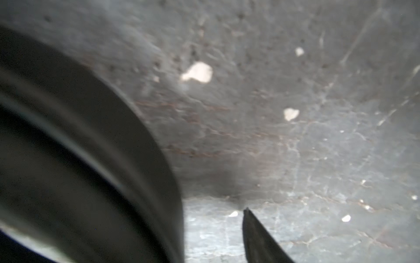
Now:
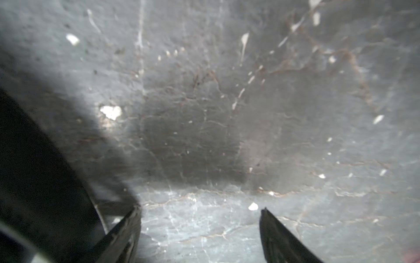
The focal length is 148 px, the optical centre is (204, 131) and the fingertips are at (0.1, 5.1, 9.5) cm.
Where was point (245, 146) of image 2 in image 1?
[370, 159]
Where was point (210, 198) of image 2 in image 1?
[318, 204]
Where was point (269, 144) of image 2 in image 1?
[389, 161]
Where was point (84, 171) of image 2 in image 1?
[239, 162]
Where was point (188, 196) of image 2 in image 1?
[302, 199]
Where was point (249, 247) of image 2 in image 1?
[321, 259]
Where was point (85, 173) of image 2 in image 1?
[238, 164]
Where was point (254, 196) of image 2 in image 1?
[353, 207]
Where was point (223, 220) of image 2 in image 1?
[316, 227]
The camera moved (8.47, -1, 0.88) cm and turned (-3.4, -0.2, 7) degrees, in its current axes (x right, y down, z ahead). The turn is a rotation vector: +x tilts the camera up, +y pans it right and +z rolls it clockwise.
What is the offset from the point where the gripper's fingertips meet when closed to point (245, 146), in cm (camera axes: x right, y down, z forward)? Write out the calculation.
Match in image 1: (370, 159)
Lens distortion: small
Without the rotation = (370, 159) rotated by (3.4, 0.2, -7) degrees = (372, 130)
Disparity in x = 372 − 245 = 127 px
Pixels from centre = 372 − 204 = 168 px
Depth = (focal length × move right − pixels from centre × move ahead) ÷ disparity = (148 × 8.47 − 168 × 0.88) ÷ 127 = (1253.56 − 147.84) ÷ 127 = 1105.72 ÷ 127 = 8.7 cm
Right of the camera = (x − centre x) × depth ÷ focal length = (245 − 204) × 8.7 ÷ 148 = 2.4 cm
Down from the camera = (y − centre y) × depth ÷ focal length = (146 − 131) × 8.7 ÷ 148 = 0.9 cm
From the fingertips = (right, down, depth) − fingertips = (2.4, 0.9, 8.7) − (0.1, 5.1, 9.5) = (2.3, -4.2, -0.8) cm
Between the fingers? no
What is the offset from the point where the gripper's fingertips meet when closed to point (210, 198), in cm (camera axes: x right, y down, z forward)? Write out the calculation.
Match in image 1: (318, 204)
Lens distortion: small
Without the rotation = (318, 204) rotated by (3.4, 0.2, -7) degrees = (323, 180)
Disparity in x = 323 − 210 = 113 px
Pixels from centre = 323 − 204 = 119 px
Depth = (focal length × move right − pixels from centre × move ahead) ÷ disparity = (148 × 8.47 − 119 × 0.88) ÷ 113 = (1253.56 − 104.72) ÷ 113 = 1148.84 ÷ 113 = 10.2 cm
Right of the camera ≈ 0.4 cm
Down from the camera ≈ 4.2 cm
From the fingertips = (right, down, depth) − fingertips = (0.4, 4.2, 10.2) − (0.1, 5.1, 9.5) = (0.3, -0.9, 0.7) cm
Between the fingers? maybe
